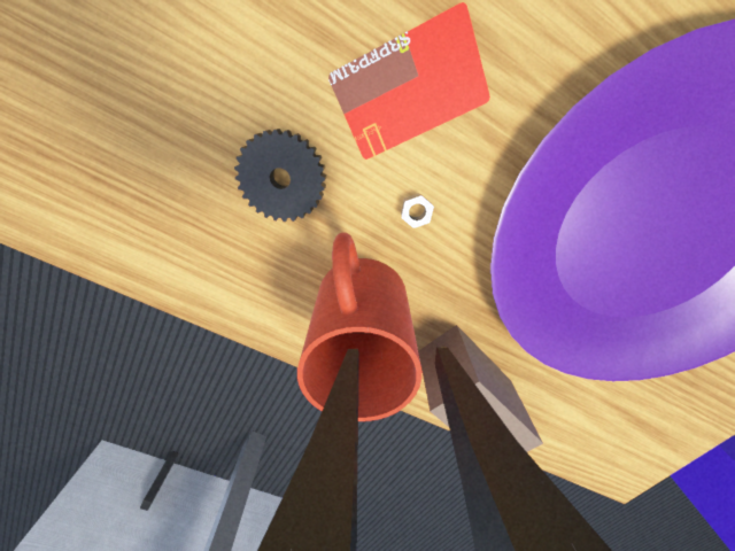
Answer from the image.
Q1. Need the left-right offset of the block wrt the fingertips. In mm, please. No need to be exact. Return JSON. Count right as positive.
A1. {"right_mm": 72}

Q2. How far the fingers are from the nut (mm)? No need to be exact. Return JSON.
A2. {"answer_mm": 134}

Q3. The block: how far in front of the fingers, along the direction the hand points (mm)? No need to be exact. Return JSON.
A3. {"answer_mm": 81}

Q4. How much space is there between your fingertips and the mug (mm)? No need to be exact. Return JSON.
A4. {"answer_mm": 67}

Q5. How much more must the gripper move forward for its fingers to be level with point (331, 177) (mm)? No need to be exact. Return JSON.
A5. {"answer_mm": 138}

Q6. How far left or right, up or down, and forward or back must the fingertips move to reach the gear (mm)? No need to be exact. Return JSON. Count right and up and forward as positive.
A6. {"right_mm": -77, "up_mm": 36, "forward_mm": 128}

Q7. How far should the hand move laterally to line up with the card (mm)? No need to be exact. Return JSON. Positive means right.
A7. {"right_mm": 17}

